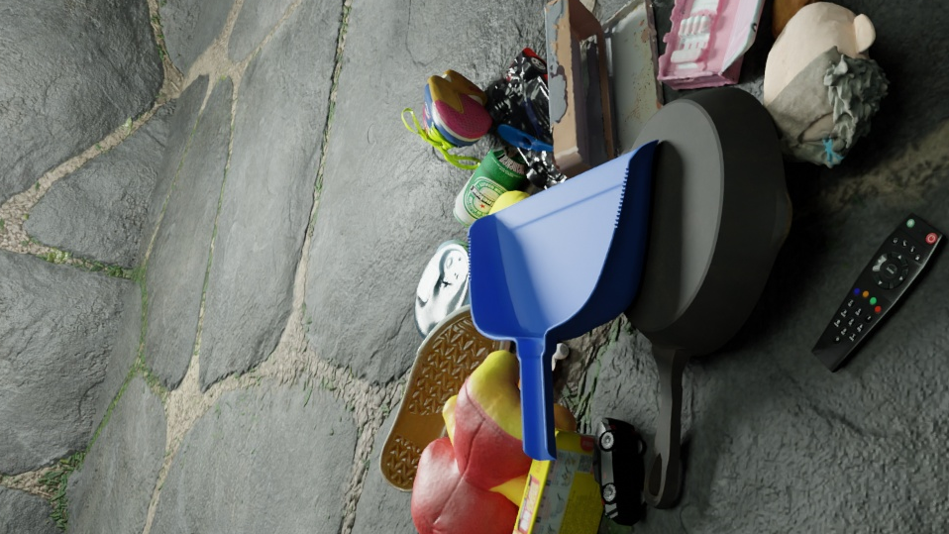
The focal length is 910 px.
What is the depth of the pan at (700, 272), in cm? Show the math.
Opposite edges: (695, 91), (673, 503)
True span parallel to the image plane: about 34.5 cm
Span in pixels = sqrt((695 - 673)^2 + (503 - 91)^2) = 413 px
Distance from the camera = focal length * true span / span in pixels = 910 * 34.5 / 413 = 76.0 cm
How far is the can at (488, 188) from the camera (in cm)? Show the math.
Opposite edges: (453, 216), (524, 164)
True span parallel to the image plane: about 10.3 cm
Span in pixels = sqrt((524 - 453)^2 + (216 - 164)^2) = 88 px
Distance from the camera = focal length * true span / span in pixels = 910 * 10.3 / 88 = 106.5 cm
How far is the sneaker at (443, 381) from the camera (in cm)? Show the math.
Opposite edges: (476, 329), (380, 469)
True span parallel to the image plane: about 18.7 cm
Span in pixels = sqrt((476 - 380)^2 + (469 - 329)^2) = 170 px
Distance from the camera = focal length * true span / span in pixels = 910 * 18.7 / 170 = 100.1 cm
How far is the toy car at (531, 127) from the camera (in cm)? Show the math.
Opposite edges: (521, 50), (548, 188)
True span parallel to the image plane: about 15.7 cm
Span in pixels = sqrt((548 - 521)^2 + (188 - 50)^2) = 141 px
Distance from the camera = focal length * true span / span in pixels = 910 * 15.7 / 141 = 101.3 cm
